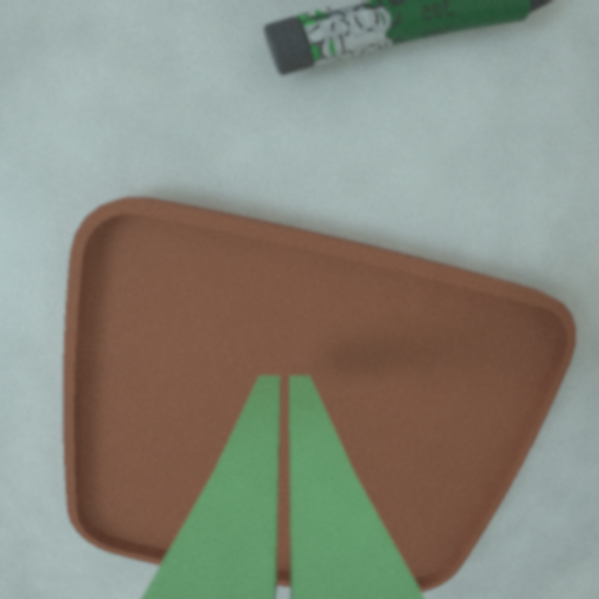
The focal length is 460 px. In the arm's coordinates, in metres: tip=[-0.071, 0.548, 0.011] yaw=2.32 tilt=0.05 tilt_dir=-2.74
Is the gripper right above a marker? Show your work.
Marker: at (380, 27)
Spot straight below the gripper: (283, 366)
Gap right in the picture: about 0.029 m
Gap up in the picture: about 0.119 m
Picture right, in the arm's axes = (cos(yaw), sin(yaw)) = (cos(2.32), sin(2.32)) = (-0.681, 0.732)
Picture up, in the arm's axes = (-sin(yaw), cos(yaw)) = (-0.732, -0.681)
Move = gap right * picture right + gap up * picture up = 0.029 * (-0.681, 0.732) + 0.119 * (-0.732, -0.681) = (-0.107, -0.060) m
Target = tip + move = (-0.071, 0.548) + (-0.107, -0.060) = (-0.178, 0.488) m
Distance to move = sqrt((-0.107)^2 + (-0.060)^2) = 0.123 m
Lined up (within 0.02 m)? 0.123 >= 0.02, so no
